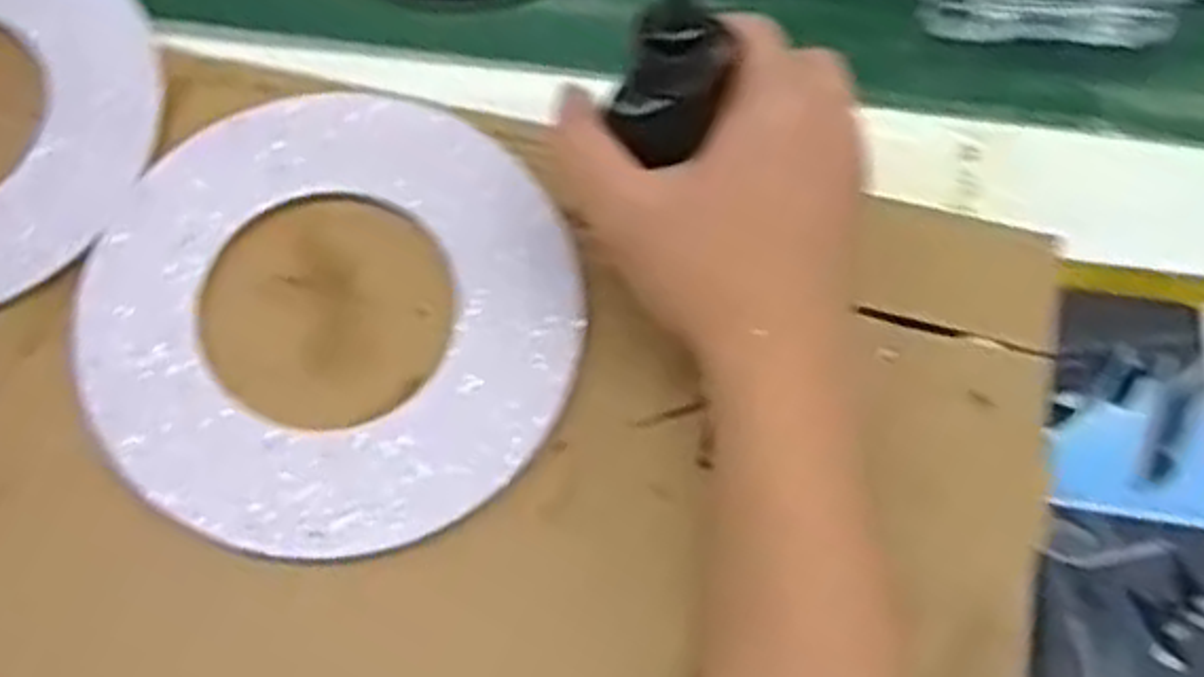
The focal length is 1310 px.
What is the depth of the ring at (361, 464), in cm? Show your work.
Edges: (71, 325), (585, 325)
True span ~ 20.2 cm
Span in pixels = 585 - 71 = 514 px
Distance = focal length * true span / span in pixels = 1310 * 20.2 / 514 = 51.5 cm
